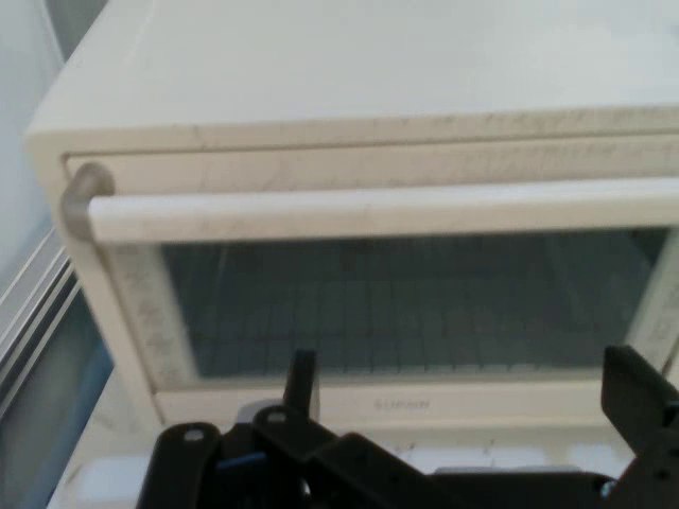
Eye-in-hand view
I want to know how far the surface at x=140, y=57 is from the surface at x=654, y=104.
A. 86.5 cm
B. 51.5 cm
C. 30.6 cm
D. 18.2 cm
C
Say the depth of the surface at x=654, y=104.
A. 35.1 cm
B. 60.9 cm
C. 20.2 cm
A
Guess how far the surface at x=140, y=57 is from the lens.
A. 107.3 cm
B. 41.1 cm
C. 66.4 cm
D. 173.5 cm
B
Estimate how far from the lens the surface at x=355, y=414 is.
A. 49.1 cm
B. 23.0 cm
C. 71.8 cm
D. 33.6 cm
A
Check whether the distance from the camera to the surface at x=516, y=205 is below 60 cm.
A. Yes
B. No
A
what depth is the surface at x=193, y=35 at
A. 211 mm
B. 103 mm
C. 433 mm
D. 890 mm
C
